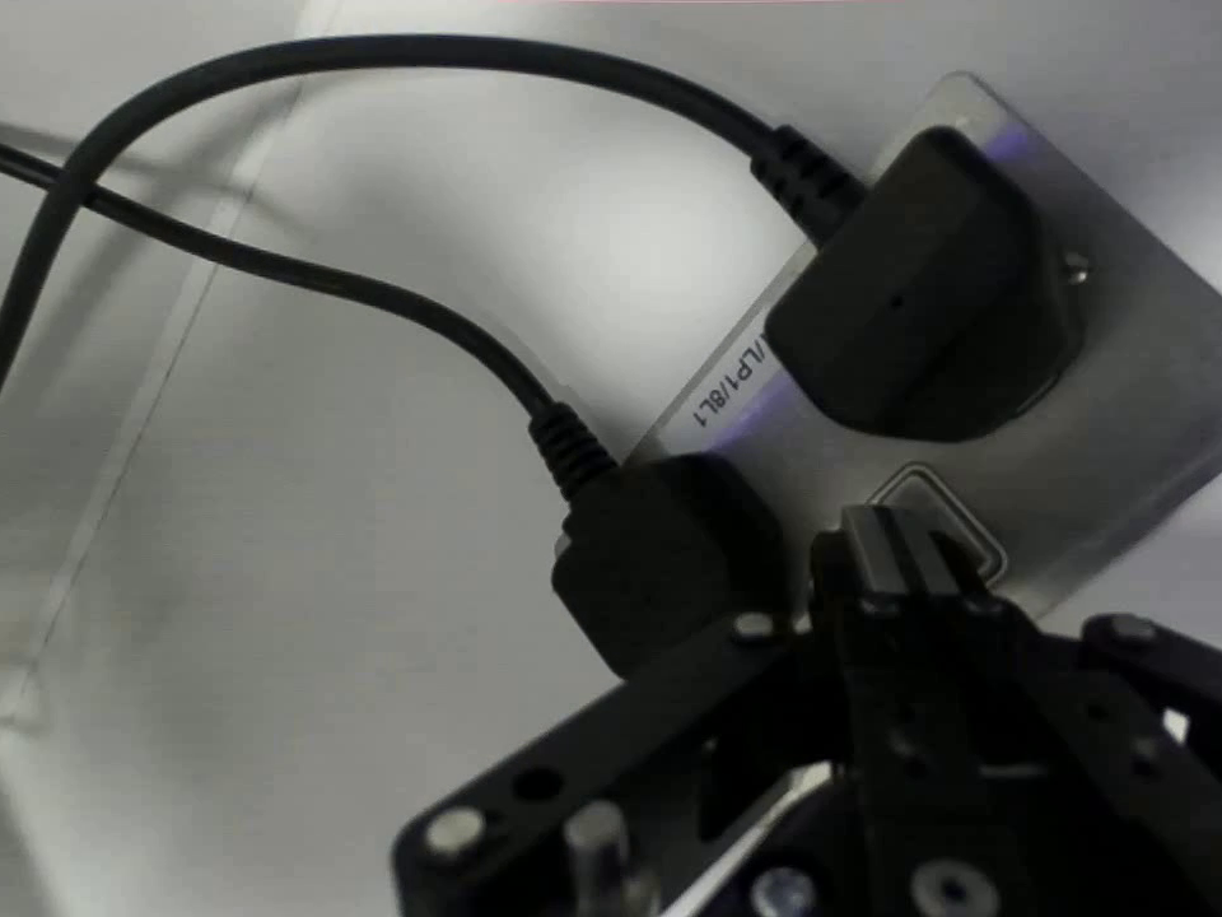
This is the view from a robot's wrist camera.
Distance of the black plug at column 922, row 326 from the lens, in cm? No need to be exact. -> 15 centimetres
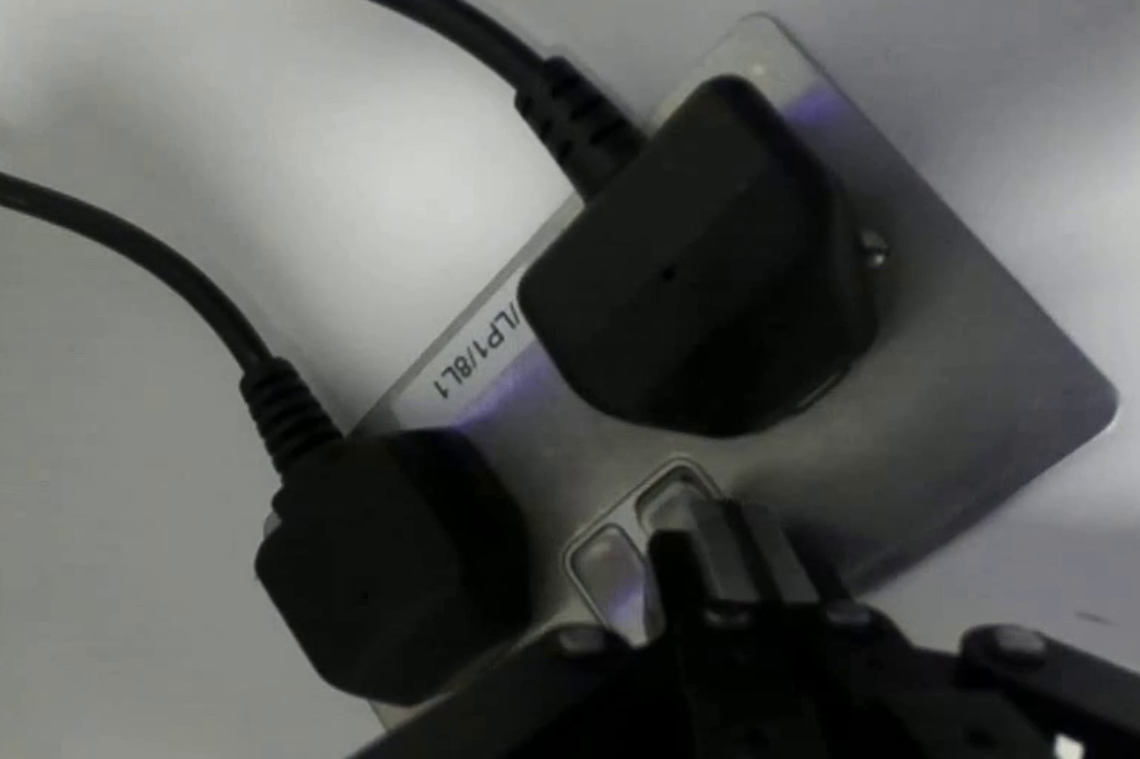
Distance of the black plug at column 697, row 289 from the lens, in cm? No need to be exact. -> 15 centimetres
